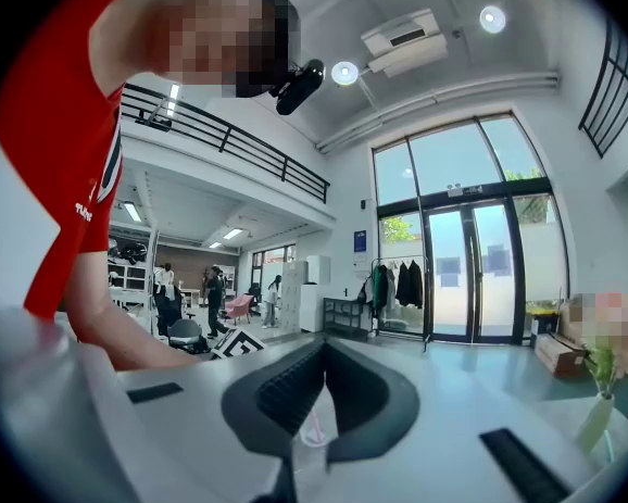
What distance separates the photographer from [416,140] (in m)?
3.070

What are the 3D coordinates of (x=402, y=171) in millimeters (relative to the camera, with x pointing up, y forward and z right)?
(1869, 3231, 1992)

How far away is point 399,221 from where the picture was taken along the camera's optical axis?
10.334 ft

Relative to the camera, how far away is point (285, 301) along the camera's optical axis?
419.3cm

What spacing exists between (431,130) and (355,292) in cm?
416.8

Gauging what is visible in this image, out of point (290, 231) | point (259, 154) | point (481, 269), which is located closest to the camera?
point (481, 269)

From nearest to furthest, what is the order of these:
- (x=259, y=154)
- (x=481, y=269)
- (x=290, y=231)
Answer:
(x=481, y=269), (x=259, y=154), (x=290, y=231)

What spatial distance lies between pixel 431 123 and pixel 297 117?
3.388 meters

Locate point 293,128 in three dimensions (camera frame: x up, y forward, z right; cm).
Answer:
(332.7, 388.1, -59.7)

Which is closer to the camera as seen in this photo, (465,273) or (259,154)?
(465,273)

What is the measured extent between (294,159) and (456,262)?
13.532 ft

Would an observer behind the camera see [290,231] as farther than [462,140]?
Yes

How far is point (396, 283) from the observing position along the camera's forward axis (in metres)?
2.731

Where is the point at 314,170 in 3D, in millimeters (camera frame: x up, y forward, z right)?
(2164, 4112, -10)

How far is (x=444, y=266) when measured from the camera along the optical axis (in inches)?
94.85

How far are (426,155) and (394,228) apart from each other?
1.867 m

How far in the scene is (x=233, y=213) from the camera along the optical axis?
3.541 m

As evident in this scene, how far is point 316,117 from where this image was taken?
4.149 m

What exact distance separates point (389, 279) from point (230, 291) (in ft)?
22.096

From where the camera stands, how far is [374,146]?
12.181 feet

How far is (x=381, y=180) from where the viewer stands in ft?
11.706

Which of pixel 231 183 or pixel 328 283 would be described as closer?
pixel 231 183

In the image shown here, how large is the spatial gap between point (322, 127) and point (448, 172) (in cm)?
370.8
